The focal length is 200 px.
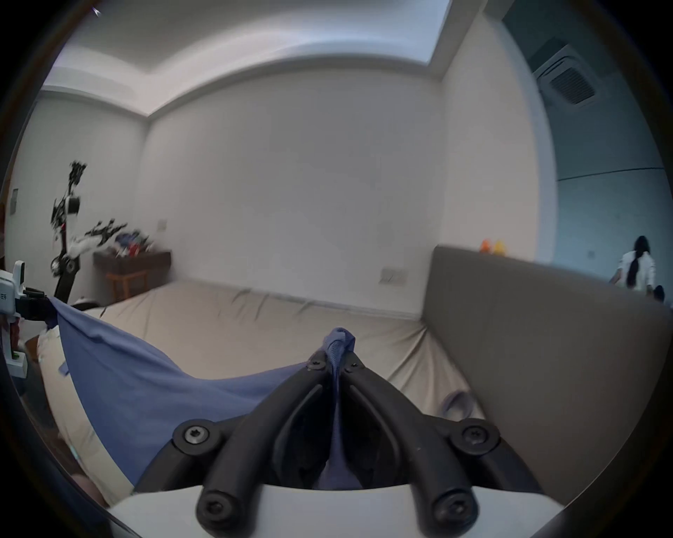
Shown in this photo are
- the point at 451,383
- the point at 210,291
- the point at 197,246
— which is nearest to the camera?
the point at 451,383

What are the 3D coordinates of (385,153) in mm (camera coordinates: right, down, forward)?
(333, -784, 1171)

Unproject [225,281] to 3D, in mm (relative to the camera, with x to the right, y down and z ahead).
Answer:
(-909, 103, 1472)

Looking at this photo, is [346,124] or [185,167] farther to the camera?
[185,167]

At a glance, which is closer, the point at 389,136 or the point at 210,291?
the point at 389,136

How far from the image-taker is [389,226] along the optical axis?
1.25 metres

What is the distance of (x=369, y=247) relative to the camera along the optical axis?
1296 millimetres

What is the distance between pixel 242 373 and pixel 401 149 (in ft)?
5.00

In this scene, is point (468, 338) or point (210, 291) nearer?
point (468, 338)

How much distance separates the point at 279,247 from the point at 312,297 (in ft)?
1.40

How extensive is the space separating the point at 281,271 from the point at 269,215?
0.42m

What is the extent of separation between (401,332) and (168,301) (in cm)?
148.8

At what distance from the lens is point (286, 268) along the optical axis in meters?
1.39

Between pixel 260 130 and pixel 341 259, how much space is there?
3.949 ft

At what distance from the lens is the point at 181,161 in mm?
1354

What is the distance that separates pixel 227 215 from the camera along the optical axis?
4.529 feet

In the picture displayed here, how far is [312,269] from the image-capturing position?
4.492ft

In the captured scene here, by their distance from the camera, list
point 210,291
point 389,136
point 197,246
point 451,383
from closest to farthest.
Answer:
point 451,383, point 389,136, point 210,291, point 197,246

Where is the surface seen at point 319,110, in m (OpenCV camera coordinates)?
(-0.129, -1.178, 1.170)

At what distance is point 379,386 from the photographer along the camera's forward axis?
7.1cm

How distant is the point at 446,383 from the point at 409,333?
0.44 m

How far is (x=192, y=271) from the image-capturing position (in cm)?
150.5

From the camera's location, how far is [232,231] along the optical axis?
4.578 feet
